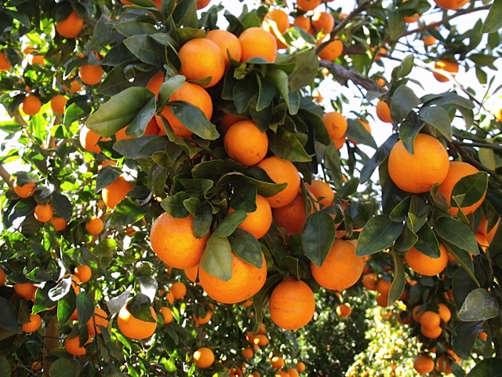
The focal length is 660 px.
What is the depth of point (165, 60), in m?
0.80
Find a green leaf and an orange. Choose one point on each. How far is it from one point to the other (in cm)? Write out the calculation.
Green leaf: pixel (118, 111), depth ≈ 70.5 cm
Orange: pixel (236, 283), depth ≈ 73.4 cm
Gap across the image ≈ 22.5 cm
Depth gap = 73.4 − 70.5 = 2.9 cm
Distance = √(gap across the image² + depth gap²) = √(22.5² + 2.9²) = 22.7 cm
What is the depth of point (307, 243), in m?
0.78
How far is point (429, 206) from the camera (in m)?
0.80
